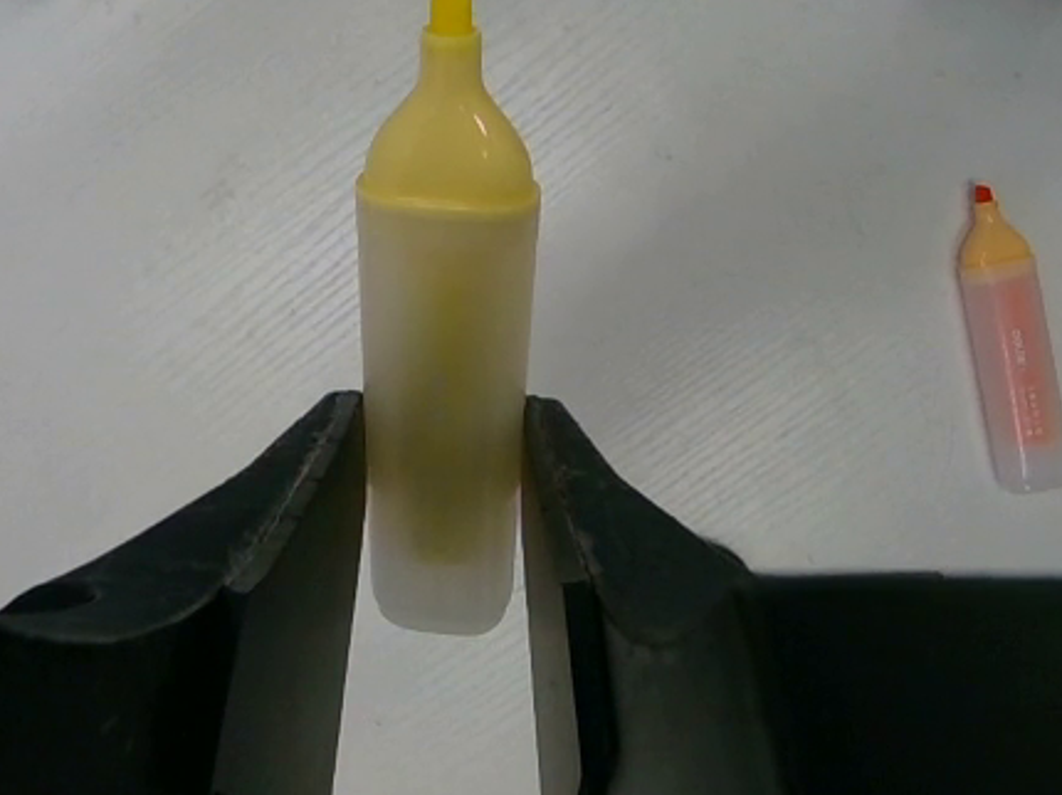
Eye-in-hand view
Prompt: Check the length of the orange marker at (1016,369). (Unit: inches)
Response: 4.1 in

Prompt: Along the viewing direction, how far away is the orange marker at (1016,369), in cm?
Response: 31.8 cm

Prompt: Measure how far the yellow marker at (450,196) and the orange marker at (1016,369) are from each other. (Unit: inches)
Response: 10.7 in

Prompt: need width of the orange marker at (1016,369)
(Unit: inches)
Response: 1.0 in

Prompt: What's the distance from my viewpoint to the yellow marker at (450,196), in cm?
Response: 11.8 cm

